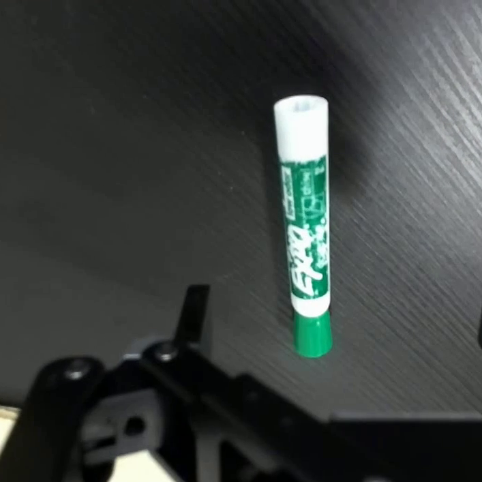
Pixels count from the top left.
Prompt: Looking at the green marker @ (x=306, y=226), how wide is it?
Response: 1.7cm.

